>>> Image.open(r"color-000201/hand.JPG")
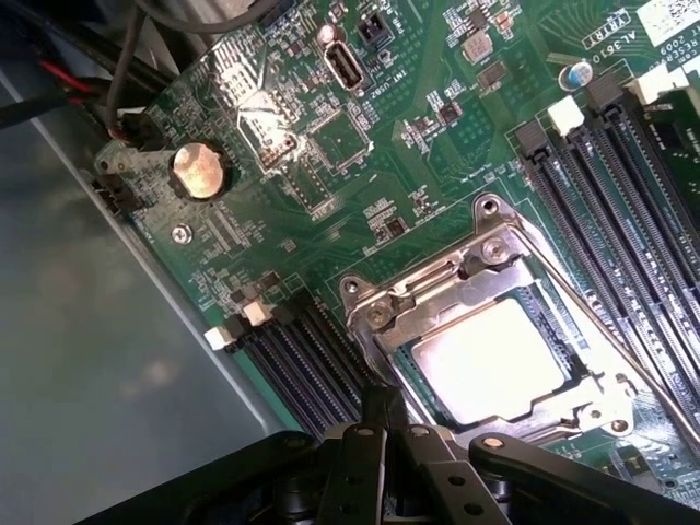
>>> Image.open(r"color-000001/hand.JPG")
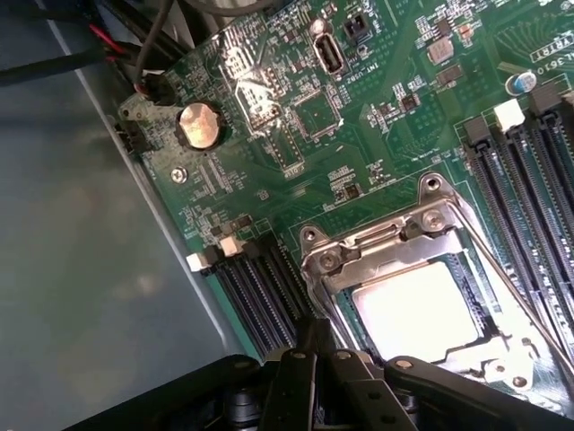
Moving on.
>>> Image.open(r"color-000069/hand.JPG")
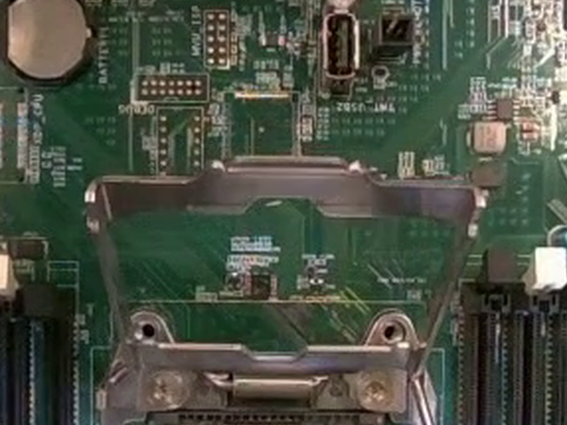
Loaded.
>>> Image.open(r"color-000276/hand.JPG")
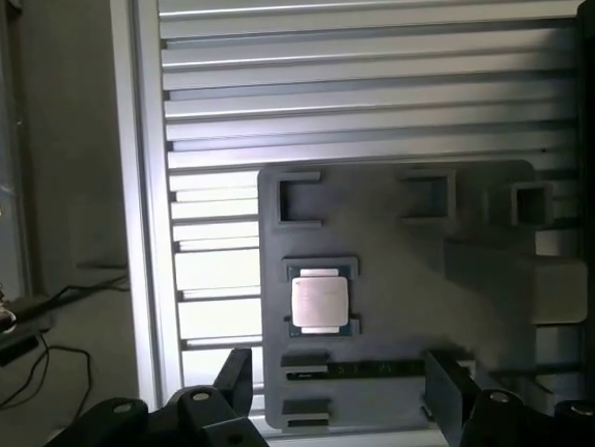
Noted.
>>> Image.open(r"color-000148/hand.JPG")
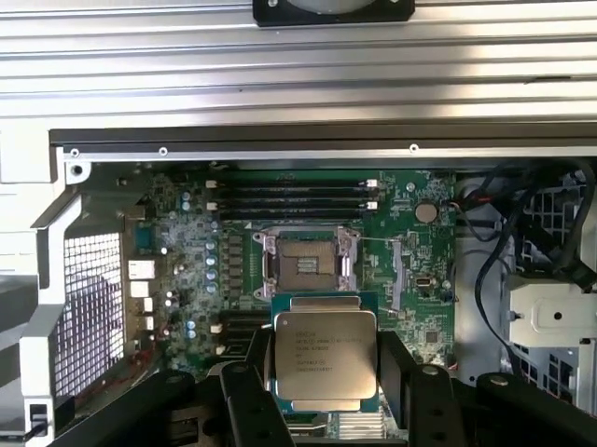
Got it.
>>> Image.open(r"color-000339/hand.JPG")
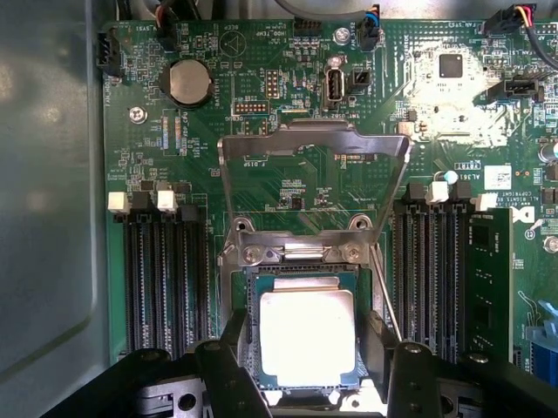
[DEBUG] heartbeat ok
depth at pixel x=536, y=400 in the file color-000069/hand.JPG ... 17.3 cm
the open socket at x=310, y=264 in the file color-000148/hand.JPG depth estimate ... 35.0 cm
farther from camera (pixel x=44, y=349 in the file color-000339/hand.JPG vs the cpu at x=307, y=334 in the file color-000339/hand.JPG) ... The cpu at x=307, y=334 in the file color-000339/hand.JPG
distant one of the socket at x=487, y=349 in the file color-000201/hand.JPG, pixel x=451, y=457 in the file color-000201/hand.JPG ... The socket at x=487, y=349 in the file color-000201/hand.JPG
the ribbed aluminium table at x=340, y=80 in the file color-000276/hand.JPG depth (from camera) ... 31.8 cm
